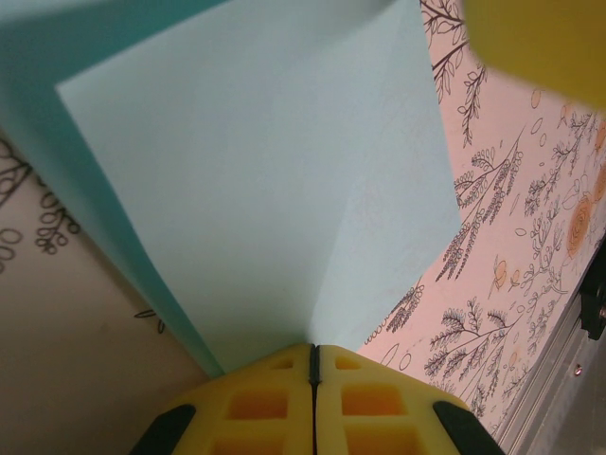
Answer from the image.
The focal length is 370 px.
Q: Range to pixel (163, 239)?
A: Around 6.4 centimeters
Q: Range to the sheet at (265, 190)?
A: Around 7.5 centimeters
Q: Range to pixel (579, 301)?
A: Around 27.0 centimeters
Q: Range to pixel (294, 356)?
A: Around 8.2 centimeters
Q: Range to pixel (340, 46)?
A: Around 8.1 centimeters
Q: Range to pixel (564, 86)?
A: Around 5.4 centimeters
